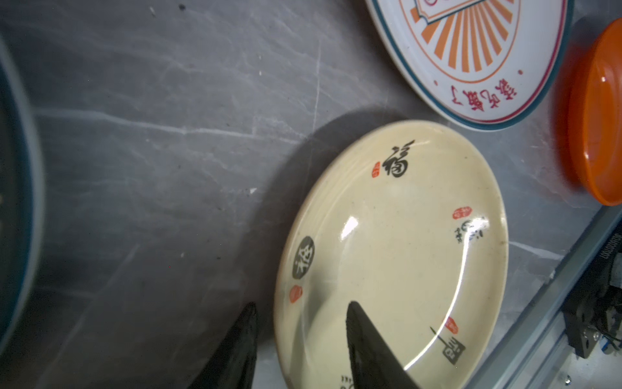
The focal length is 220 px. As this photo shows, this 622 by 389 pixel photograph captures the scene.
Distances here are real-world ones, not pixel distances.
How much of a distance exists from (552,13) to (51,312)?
311mm

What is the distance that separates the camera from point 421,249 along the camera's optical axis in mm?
128

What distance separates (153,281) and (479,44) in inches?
8.38

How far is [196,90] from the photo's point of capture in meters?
0.085

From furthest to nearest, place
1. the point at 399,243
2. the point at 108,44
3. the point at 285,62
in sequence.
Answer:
the point at 399,243 > the point at 285,62 > the point at 108,44

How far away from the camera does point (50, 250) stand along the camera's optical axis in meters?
0.071

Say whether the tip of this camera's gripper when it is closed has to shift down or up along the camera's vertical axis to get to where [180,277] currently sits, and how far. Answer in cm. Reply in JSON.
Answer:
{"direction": "up", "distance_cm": 1.8}

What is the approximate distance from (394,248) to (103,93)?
14.0 centimetres

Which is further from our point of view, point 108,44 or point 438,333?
point 438,333

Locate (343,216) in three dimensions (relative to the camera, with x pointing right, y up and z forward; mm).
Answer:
(19, -11, 104)

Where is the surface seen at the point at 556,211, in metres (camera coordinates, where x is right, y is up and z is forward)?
(0.230, -0.018, 0.198)

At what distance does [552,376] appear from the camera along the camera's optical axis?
21.6 cm

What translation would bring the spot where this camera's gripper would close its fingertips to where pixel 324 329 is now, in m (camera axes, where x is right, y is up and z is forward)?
(0.010, -0.013, 0.011)

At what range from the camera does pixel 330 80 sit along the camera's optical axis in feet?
0.347

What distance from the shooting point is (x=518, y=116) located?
13.5 centimetres

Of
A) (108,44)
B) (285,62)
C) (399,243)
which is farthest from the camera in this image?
(399,243)

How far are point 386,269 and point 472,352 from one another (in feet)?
0.264

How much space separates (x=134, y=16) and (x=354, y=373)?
149 mm

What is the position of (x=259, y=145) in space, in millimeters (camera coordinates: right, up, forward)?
(-20, 19, 95)

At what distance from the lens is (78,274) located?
2.94 inches

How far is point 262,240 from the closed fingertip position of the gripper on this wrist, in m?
0.036

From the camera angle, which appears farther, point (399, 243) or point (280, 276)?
point (399, 243)

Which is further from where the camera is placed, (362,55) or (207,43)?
(362,55)

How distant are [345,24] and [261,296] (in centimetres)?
12.9

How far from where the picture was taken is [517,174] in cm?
17.1

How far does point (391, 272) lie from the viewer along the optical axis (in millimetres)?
121

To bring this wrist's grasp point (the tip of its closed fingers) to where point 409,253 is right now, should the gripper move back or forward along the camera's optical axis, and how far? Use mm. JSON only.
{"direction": "forward", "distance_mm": 29}
